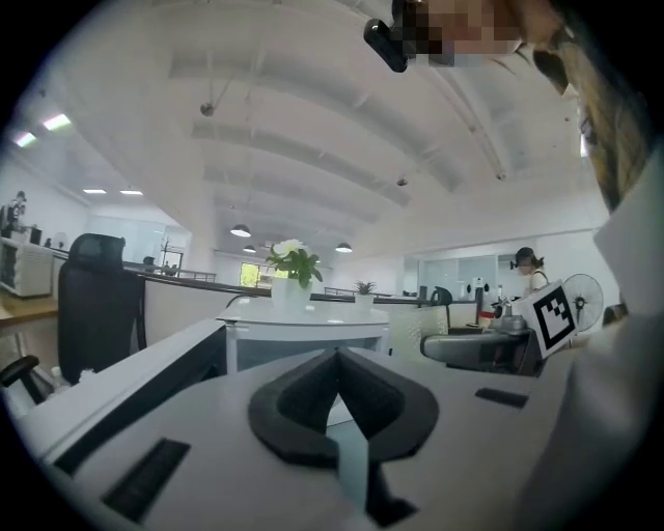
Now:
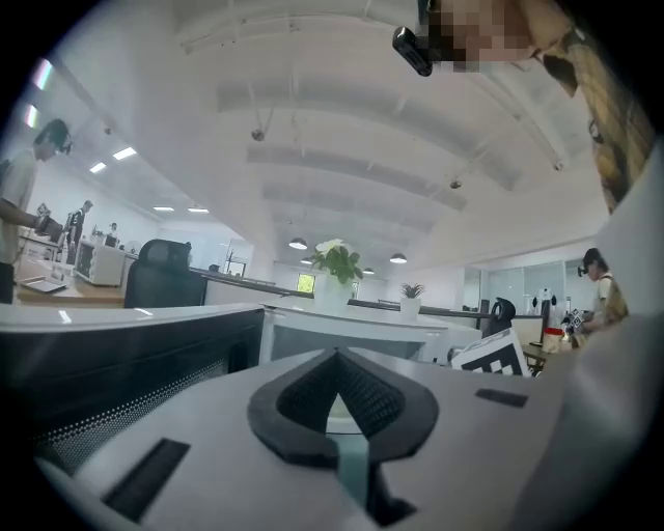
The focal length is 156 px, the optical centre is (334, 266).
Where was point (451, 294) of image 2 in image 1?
[392, 280]
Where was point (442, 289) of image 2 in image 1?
[383, 276]
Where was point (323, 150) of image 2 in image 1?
[275, 133]
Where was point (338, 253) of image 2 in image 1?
[297, 255]
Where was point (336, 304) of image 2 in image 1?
[296, 306]
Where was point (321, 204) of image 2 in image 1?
[267, 190]
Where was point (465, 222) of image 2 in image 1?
[407, 216]
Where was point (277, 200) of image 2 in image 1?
[220, 182]
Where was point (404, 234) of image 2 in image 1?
[349, 225]
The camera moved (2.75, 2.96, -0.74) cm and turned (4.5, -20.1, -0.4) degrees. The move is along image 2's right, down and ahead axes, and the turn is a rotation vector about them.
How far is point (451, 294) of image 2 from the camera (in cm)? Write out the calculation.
Match in image 1: (392, 280)
Lens distortion: too large to triangulate
Depth by eye ≈ 359.0 cm
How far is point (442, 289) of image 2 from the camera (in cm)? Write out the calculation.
Match in image 1: (383, 276)
Lens distortion: too large to triangulate
Depth by eye ≈ 389.5 cm
